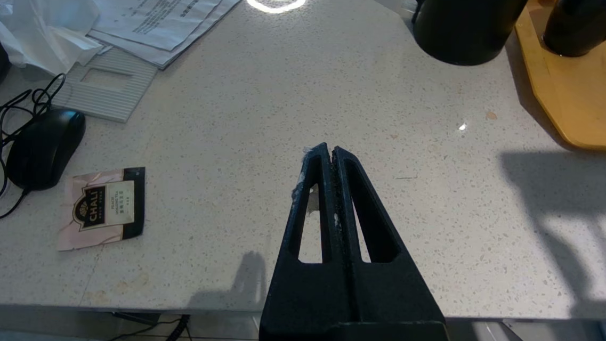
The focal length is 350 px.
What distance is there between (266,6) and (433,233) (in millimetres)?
432

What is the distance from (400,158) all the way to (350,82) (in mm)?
132

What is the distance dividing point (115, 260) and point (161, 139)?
15.2 cm

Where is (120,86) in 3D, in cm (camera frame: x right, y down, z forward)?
(-24.8, -11.4, 46.0)

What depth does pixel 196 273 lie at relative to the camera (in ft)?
1.129

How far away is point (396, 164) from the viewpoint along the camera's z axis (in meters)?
0.405

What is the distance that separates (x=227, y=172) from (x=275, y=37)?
0.783ft

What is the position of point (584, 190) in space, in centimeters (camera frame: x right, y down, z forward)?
(31.7, 2.3, 38.5)

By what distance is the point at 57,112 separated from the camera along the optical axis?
42.4cm

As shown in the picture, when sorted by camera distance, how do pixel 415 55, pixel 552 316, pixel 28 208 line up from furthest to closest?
1. pixel 415 55
2. pixel 28 208
3. pixel 552 316

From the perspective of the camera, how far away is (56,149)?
1.300 ft

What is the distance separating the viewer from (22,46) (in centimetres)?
45.1

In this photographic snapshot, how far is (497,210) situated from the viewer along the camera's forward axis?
37.5 centimetres

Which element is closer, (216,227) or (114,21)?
(216,227)

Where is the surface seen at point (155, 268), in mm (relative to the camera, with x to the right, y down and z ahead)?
(-151, 100, 347)

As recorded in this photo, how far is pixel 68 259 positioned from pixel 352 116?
0.360 m

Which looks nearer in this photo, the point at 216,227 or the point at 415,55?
the point at 216,227

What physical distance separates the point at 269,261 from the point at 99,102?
31.1 cm

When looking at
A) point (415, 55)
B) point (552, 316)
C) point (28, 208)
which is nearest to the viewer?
point (552, 316)

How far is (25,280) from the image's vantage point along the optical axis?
0.344 metres

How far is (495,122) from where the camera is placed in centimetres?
43.5

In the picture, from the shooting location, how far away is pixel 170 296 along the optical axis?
0.334 m

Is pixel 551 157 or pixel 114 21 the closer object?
pixel 551 157
